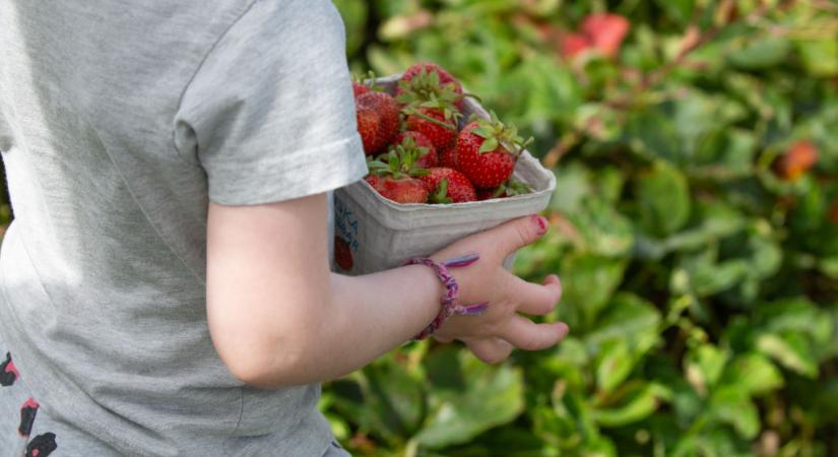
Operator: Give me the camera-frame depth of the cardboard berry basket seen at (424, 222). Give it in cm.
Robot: 81.0
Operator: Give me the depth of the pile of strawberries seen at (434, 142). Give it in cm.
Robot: 89.9
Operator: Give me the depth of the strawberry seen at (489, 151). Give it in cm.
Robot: 84.8
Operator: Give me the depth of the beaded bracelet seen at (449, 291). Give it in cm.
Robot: 80.3
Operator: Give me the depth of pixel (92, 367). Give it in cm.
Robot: 79.6
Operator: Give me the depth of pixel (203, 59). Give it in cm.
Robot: 67.3
